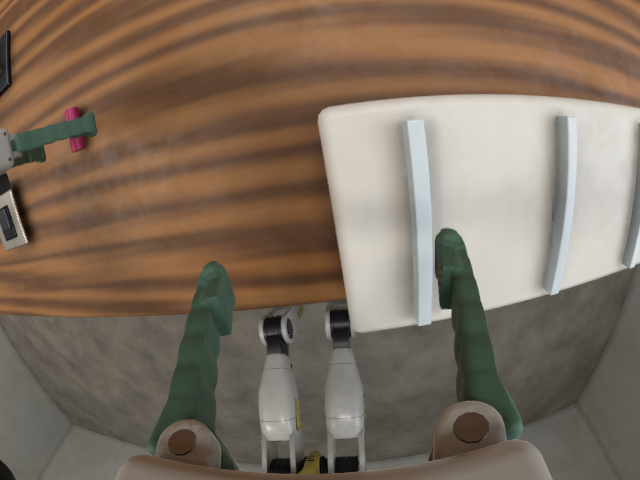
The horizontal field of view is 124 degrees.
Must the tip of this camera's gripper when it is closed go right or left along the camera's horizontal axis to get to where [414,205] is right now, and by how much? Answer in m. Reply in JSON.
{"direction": "right", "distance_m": 0.073}

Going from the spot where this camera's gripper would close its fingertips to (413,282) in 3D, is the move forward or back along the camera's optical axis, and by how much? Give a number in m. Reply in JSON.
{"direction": "forward", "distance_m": 0.112}

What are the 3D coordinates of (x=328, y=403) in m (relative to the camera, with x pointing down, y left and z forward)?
(0.425, -0.022, 0.690)

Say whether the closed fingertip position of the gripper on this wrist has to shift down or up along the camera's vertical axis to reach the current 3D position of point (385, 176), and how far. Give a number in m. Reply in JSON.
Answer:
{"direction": "up", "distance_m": 0.072}

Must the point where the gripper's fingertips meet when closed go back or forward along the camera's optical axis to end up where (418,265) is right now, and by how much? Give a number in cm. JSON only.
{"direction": "forward", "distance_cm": 8.2}

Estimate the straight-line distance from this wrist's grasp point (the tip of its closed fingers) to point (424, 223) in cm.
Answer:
11.1

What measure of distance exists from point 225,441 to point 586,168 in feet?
9.35

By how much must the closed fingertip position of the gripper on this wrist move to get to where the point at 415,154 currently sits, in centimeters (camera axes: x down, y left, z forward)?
(-8.5, -7.0, 4.5)

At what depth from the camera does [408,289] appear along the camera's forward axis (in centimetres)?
29.1

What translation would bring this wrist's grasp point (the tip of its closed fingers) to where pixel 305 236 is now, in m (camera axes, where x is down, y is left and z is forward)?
(-0.022, 0.026, 0.226)

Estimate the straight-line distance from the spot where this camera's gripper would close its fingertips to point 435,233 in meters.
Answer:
0.14

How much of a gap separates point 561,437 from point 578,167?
3134mm

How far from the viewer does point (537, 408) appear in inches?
74.07

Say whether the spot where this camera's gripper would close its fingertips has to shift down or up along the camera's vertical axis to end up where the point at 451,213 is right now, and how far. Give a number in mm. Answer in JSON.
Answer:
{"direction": "up", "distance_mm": 42}

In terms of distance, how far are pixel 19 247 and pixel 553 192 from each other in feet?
3.20

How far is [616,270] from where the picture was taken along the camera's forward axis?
0.28 m

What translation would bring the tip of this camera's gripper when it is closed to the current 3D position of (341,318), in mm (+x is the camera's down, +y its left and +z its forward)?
(211, -56, 664)

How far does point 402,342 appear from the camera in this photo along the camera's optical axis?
5.059 feet

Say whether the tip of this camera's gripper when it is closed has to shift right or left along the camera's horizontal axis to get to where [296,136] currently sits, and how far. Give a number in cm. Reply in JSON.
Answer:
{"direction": "left", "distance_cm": 3.5}

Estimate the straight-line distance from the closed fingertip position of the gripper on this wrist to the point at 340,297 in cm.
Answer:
27.2
